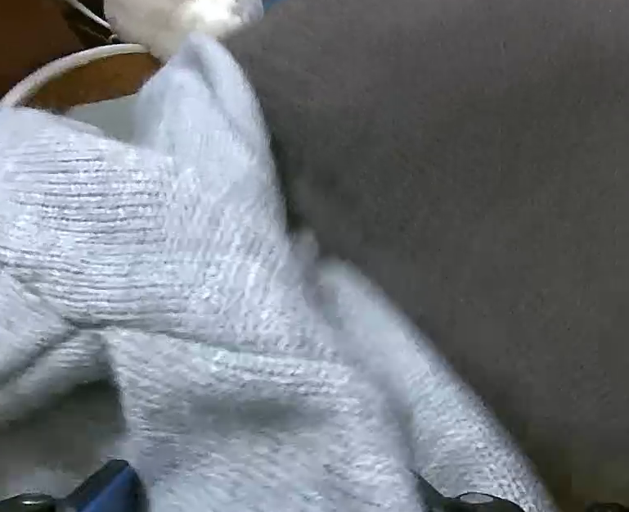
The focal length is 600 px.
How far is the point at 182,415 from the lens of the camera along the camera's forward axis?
0.116 metres

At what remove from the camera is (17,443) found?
12.6 centimetres

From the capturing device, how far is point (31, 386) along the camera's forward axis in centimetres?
12.2

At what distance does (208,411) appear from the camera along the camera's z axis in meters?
0.116

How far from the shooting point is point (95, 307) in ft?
0.399

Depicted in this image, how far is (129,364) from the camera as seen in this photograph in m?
0.119

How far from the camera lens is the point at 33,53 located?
0.410 m

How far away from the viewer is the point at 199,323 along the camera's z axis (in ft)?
0.391

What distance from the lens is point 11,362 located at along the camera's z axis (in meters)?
0.123
